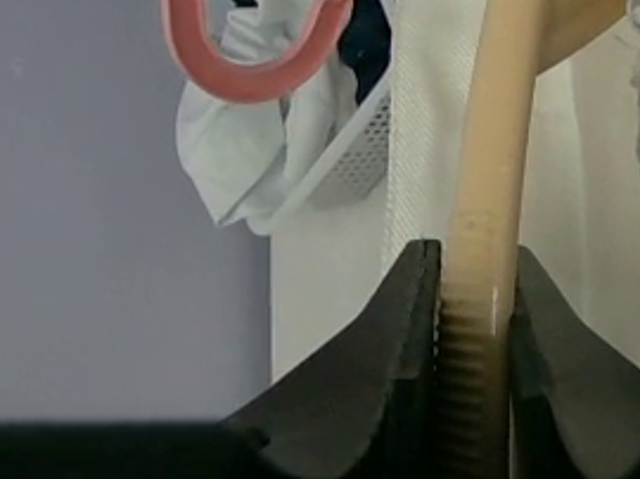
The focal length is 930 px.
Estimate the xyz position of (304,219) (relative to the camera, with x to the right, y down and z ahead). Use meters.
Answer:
(-0.014, -0.023, 1.013)

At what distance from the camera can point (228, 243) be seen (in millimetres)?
1072

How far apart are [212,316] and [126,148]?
0.20m

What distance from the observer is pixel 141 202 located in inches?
40.27

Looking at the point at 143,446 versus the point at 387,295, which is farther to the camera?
the point at 387,295

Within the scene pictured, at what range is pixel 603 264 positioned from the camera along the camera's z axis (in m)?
0.17

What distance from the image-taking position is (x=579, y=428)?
7.6cm

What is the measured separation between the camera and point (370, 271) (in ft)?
2.96

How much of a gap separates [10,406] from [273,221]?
287 millimetres

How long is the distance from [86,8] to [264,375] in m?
0.44

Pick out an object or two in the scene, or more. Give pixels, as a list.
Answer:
- tan hanger (517, 88)

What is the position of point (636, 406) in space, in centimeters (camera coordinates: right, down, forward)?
(2.8, 1.5, 8.1)

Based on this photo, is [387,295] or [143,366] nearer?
[387,295]

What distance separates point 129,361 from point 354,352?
906 millimetres

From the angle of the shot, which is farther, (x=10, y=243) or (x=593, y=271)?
(x=10, y=243)

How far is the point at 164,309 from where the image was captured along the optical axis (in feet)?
3.33

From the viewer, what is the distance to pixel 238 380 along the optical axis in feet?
3.43

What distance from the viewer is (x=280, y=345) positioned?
1.03 meters
